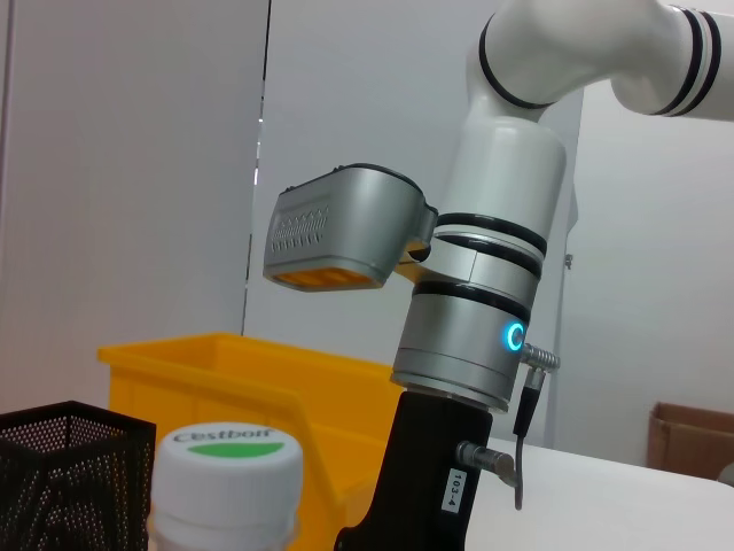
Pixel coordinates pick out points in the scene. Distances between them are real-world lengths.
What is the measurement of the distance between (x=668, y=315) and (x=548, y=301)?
1.837 m

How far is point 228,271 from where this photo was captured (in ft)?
2.959

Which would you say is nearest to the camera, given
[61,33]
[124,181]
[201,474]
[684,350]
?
[201,474]

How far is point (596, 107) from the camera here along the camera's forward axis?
2.499 meters

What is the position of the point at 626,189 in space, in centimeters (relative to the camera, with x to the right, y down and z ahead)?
(94.4, -31.4, 248.8)

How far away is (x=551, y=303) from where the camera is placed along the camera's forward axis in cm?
85.8

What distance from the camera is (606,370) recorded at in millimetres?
2548

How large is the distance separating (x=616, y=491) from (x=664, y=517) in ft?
0.200

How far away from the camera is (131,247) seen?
0.708m

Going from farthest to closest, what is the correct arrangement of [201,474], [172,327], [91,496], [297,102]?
1. [297,102]
2. [172,327]
3. [91,496]
4. [201,474]

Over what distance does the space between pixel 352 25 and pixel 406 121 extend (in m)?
0.142

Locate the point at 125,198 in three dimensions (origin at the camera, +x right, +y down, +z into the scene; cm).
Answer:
(-23.1, -8.0, 69.3)

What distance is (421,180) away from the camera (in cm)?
88.4

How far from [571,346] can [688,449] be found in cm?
52.5

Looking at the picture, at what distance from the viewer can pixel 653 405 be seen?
2513 millimetres

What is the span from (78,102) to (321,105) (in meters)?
0.361

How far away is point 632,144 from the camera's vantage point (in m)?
2.473

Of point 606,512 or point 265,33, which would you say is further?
point 265,33

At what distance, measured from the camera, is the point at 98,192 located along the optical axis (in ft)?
2.147

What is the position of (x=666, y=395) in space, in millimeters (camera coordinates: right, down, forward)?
(1089, 414, 2500)

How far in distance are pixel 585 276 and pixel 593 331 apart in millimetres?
203

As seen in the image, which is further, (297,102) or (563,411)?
(563,411)

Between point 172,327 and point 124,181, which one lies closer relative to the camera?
point 124,181
